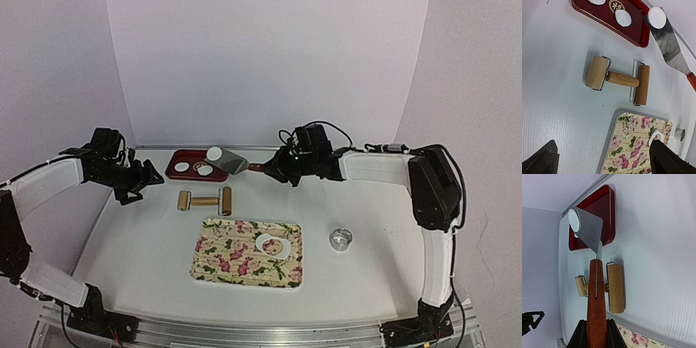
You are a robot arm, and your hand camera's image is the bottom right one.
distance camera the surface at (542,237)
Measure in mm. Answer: 578 mm, roughly.
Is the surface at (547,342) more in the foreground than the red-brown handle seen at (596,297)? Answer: no
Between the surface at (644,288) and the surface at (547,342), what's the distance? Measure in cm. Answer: It's about 68.1 cm.
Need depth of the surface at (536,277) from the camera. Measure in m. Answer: Looks like 0.550 m.
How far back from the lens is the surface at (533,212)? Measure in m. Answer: 0.541 m.
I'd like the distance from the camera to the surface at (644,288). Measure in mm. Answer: Depth: 226 mm.
